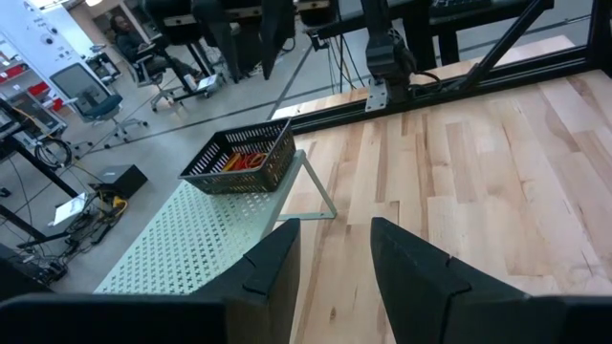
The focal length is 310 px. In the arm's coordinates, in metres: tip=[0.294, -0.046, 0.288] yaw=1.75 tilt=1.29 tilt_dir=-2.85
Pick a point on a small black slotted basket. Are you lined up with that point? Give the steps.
Small black slotted basket: pixel (264, 138)
Spot straight below the gripper: below the image
Error right in the image: about -0.135 m
Error up in the image: about 0.342 m
Image right, in the arm's axes = (cos(yaw), sin(yaw)) = (cos(1.75), sin(1.75)) = (-0.178, 0.984)
Image up, in the arm's axes = (-sin(yaw), cos(yaw)) = (-0.984, -0.178)
Move = error right * image right + error up * image up = -0.135 * (-0.178, 0.984) + 0.342 * (-0.984, -0.178) = (-0.312, -0.194) m
Target = tip + move = (0.294, -0.046) + (-0.312, -0.194) = (-0.018, -0.240) m
Distance to move = sqrt((-0.312)^2 + (-0.194)^2) = 0.367 m
Lined up (within 0.02 m)? 0.367 >= 0.02, so no
